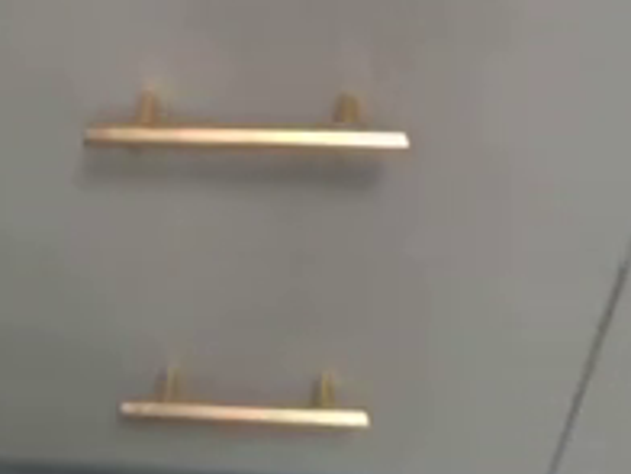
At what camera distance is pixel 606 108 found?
55.4cm

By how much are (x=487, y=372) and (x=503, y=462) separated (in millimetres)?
121

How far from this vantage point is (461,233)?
0.625m

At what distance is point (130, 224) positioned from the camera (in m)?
0.616

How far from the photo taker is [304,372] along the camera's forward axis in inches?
28.87

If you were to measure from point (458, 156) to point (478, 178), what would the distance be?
2.2 centimetres

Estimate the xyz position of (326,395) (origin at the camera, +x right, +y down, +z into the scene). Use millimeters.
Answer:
(5, 106, 740)

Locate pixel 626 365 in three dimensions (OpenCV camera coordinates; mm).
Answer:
(206, 84, 745)

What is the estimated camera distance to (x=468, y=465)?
84.2cm

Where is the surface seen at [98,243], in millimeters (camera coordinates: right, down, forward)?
(-132, 3, 628)

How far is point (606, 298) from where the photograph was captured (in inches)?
27.14

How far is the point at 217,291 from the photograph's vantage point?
666 millimetres

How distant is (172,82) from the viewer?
20.93 inches

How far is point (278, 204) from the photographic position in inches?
23.81

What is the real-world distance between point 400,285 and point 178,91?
204 mm
